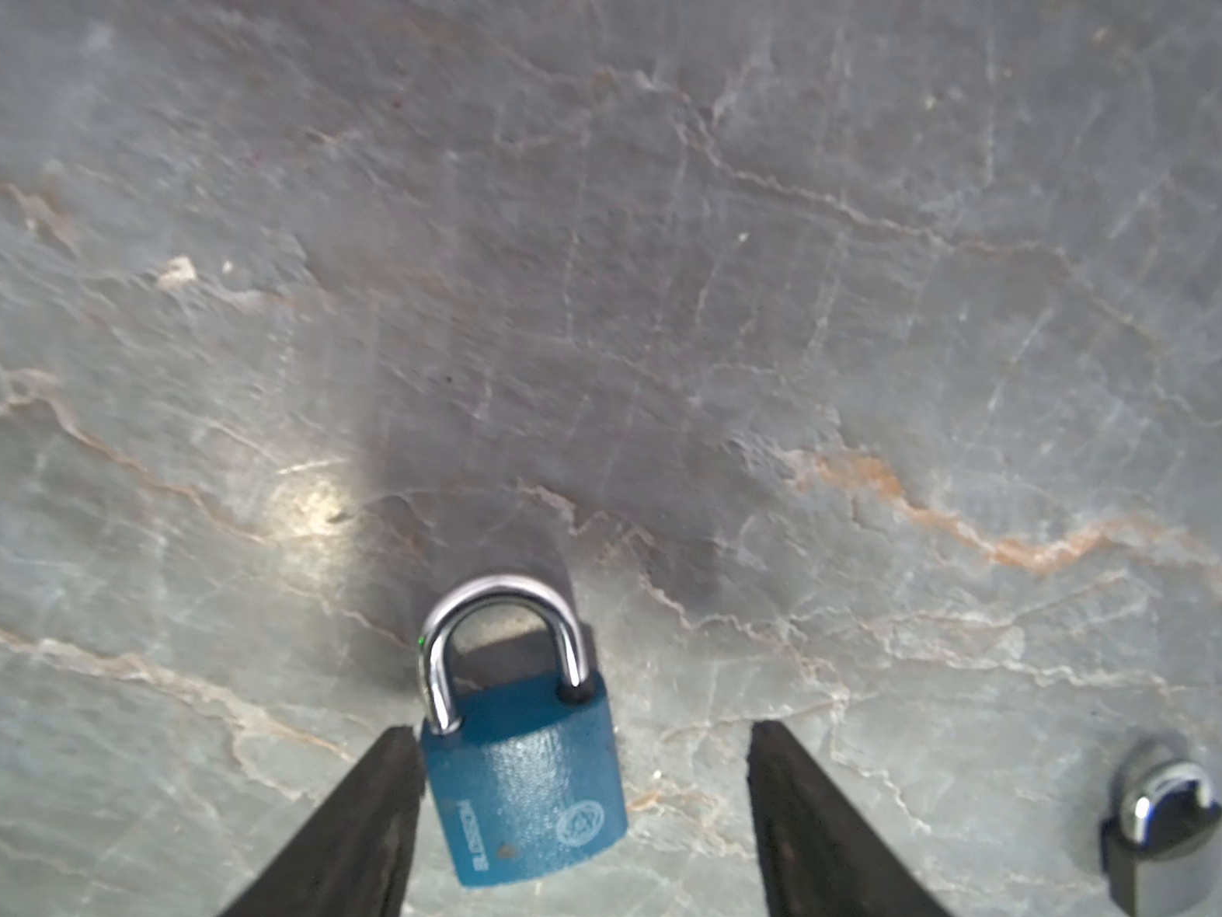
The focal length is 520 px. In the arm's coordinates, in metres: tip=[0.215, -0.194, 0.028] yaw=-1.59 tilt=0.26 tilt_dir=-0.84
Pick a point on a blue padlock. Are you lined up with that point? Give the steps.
Blue padlock: at (525, 799)
Going straight down, the gripper lands at: (561, 725)
Offset right in the image ≈ -0.008 m
Offset up in the image ≈ -0.013 m
Image right, in the arm's axes = (cos(yaw), sin(yaw)) = (cos(-1.59), sin(-1.59)) = (-0.019, -1.000)
Image up, in the arm's axes = (-sin(yaw), cos(yaw)) = (1.000, -0.019)
Move = offset right * image right + offset up * image up = -0.008 * (-0.019, -1.000) + (-0.013) * (1.000, -0.019) = (-0.013, 0.008) m
Goal = tip + move = (0.215, -0.194) + (-0.013, 0.008) = (0.202, -0.186) m
Length of the move = sqrt((-0.013)^2 + 0.008^2) = 0.015 m
Lined up (within 0.02 m)? 0.015 < 0.02, so yes
